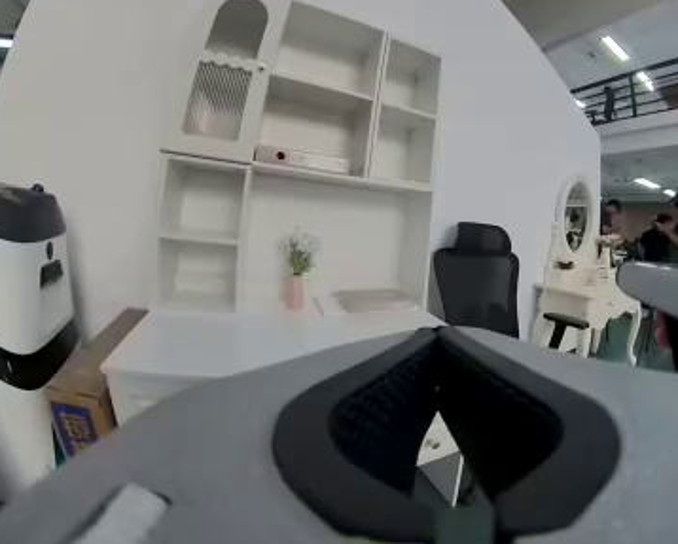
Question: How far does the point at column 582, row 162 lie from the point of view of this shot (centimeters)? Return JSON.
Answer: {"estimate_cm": 170.3}

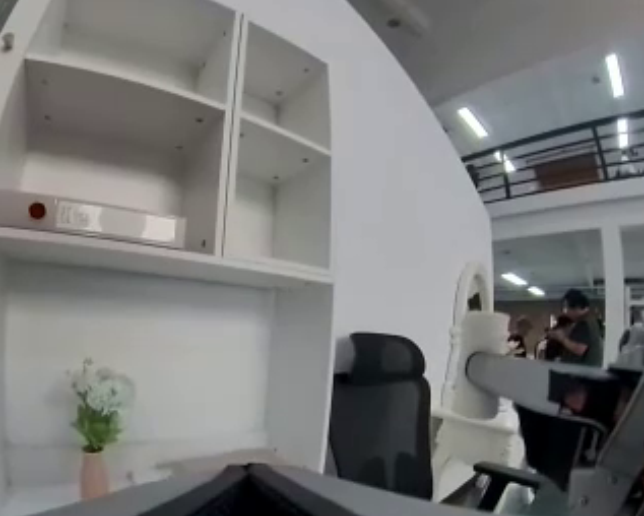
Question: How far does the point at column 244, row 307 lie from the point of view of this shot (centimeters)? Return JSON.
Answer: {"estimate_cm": 84.6}

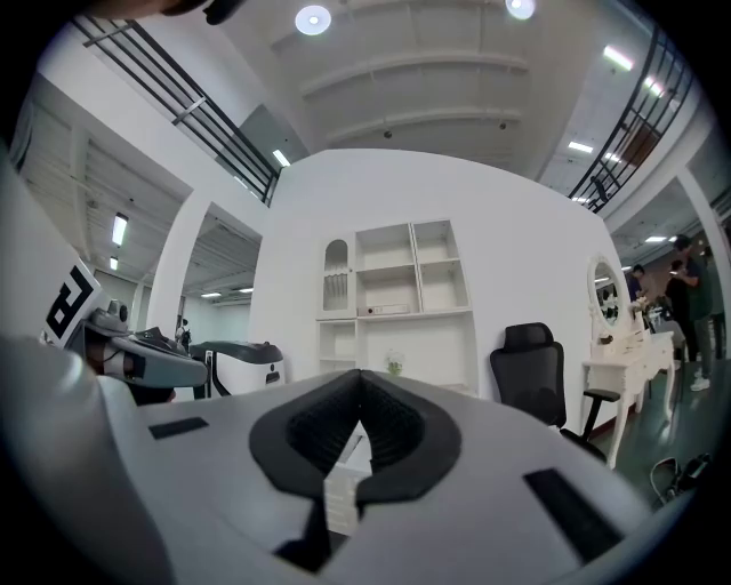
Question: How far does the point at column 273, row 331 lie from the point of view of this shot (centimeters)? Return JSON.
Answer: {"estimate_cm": 156.5}

